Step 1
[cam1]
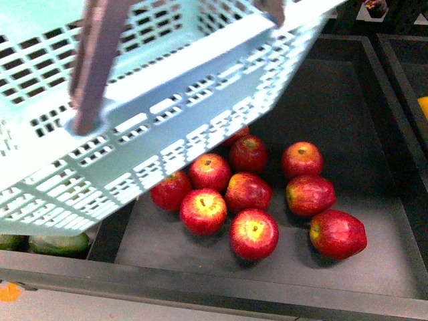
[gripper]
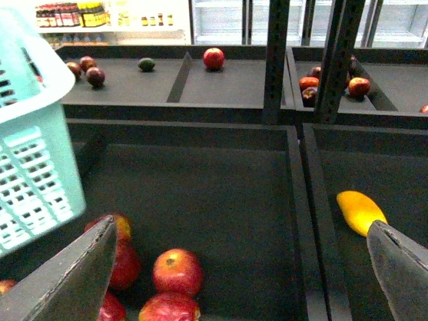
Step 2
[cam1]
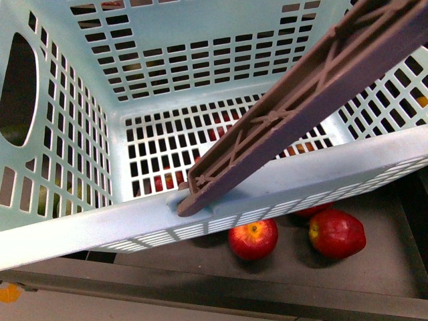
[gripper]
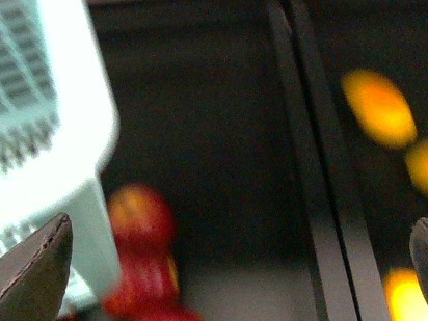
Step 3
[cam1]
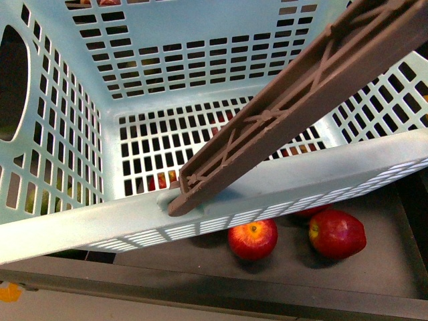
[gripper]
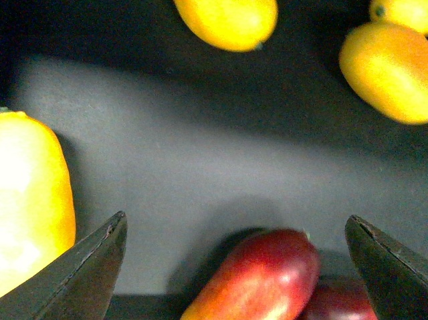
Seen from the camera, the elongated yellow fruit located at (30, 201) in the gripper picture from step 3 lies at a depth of 14.4 cm.
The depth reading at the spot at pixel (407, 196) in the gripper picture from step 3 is 27.6 cm.
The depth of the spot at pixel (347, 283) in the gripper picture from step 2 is 41.5 cm.
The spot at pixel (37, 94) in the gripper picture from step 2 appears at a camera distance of 38.9 cm.
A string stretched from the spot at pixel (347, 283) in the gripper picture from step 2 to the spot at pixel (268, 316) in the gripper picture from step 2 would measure 8.9 cm.
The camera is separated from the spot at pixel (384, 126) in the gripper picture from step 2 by 55.6 cm.
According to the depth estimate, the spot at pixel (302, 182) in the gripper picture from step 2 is 50.1 cm from the camera.
